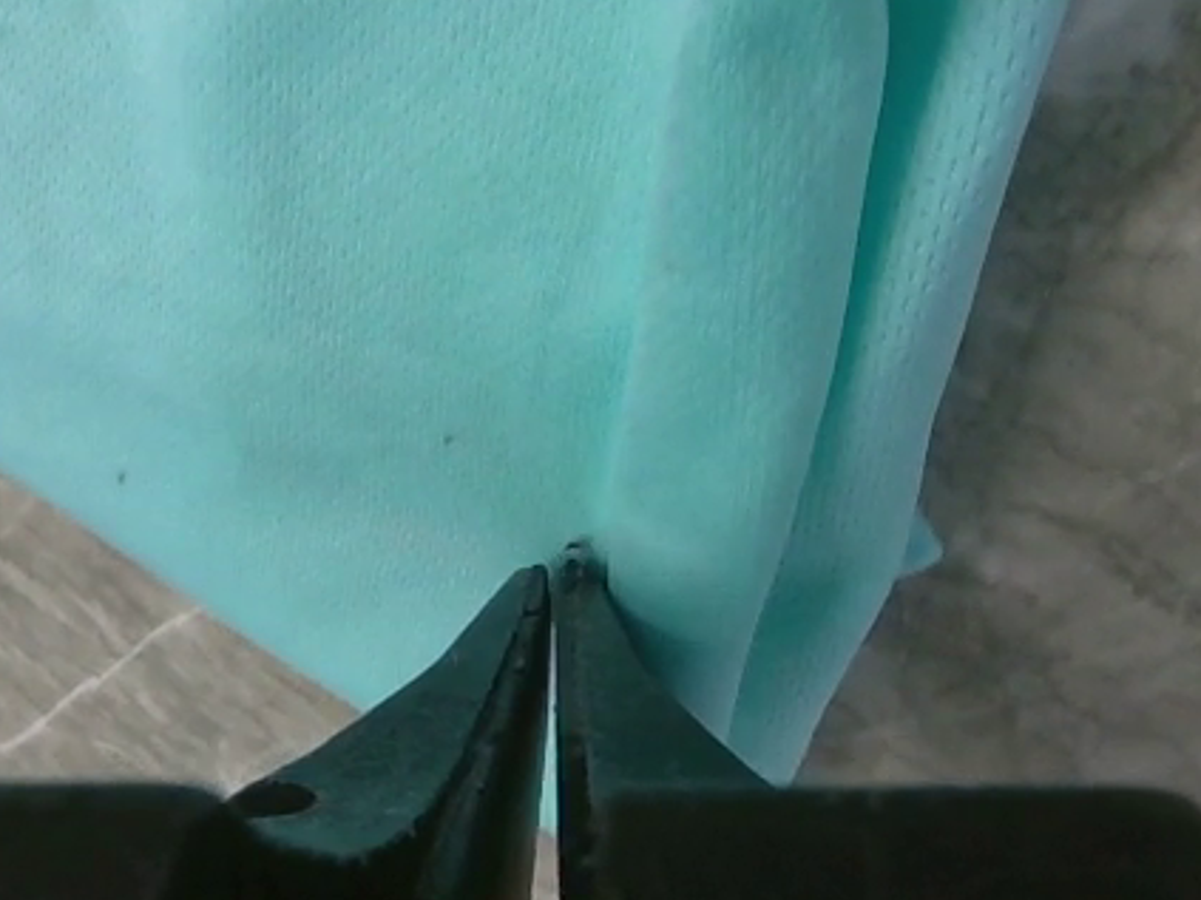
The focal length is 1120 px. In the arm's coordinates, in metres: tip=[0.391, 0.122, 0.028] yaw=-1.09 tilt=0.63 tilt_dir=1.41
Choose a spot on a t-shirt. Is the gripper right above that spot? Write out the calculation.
T-shirt: at (401, 180)
Where the gripper would land: (602, 548)
Error right in the image ≈ -0.011 m
Error up in the image ≈ 0.057 m
Image right, in the arm's axes = (cos(yaw), sin(yaw)) = (cos(-1.09), sin(-1.09)) = (0.462, -0.887)
Image up, in the arm's axes = (-sin(yaw), cos(yaw)) = (0.887, 0.462)
Move = error right · image right + error up · image up = -0.011 · (0.462, -0.887) + 0.057 · (0.887, 0.462) = (0.045, 0.036) m
Target = tip + move = (0.391, 0.122) + (0.045, 0.036) = (0.436, 0.158) m
Length of the move = √(0.045² + 0.036²) = 0.058 m
Lined up (within 0.02 m)? 0.058 ≥ 0.02, so no
